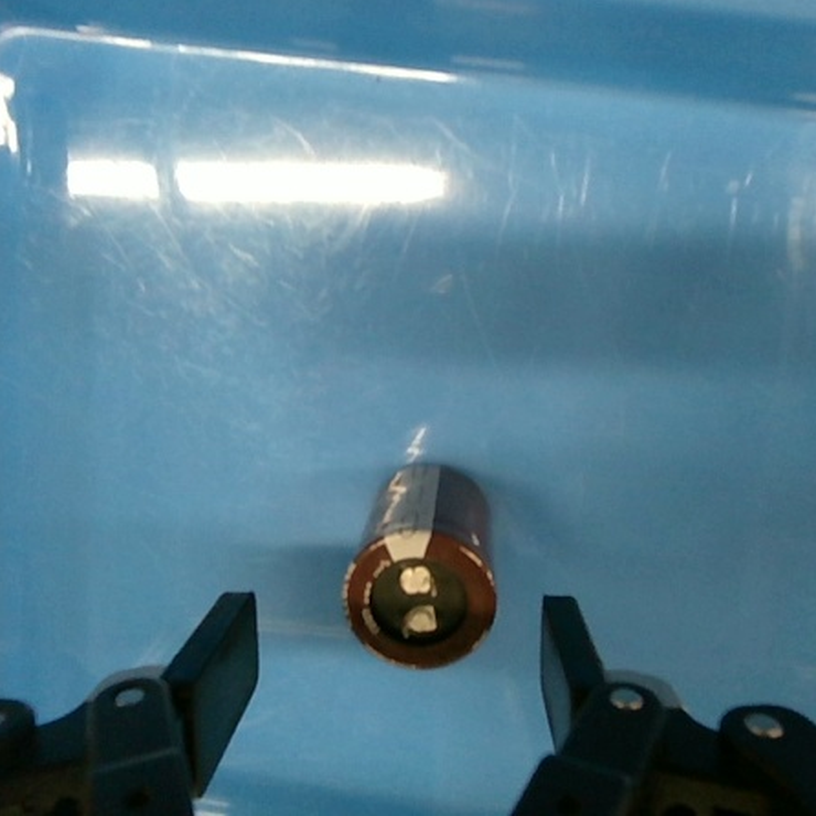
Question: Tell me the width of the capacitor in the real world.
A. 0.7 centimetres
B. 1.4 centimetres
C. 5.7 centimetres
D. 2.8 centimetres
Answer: D.

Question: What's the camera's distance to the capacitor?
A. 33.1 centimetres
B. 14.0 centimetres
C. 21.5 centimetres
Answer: B.

